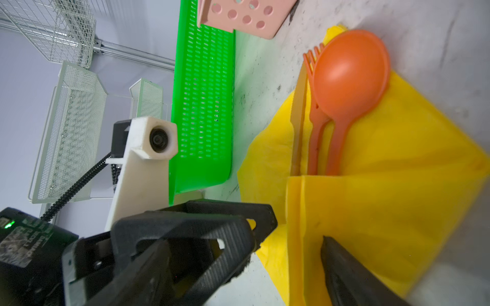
Input: Side offset from my fingertips to the orange fork at column 316, row 113 in mm? Tell me briefly.
Output: Maybe 57 millimeters right.
Input: Advance the TCP 30 millimeters along its approach direction: would it remain short of the orange fork at column 316, row 113? Reply YES or NO.
Output: YES
Input: What is the remaining forward travel for the fingers to reach the orange spoon at column 350, row 74 in mm? Tell me briefly.
Output: About 39 millimeters.
Input: Relative to my fingertips, how far to the side is the orange spoon at column 350, row 74 in mm? Tell me briefly.
Output: Just about 61 millimeters right.
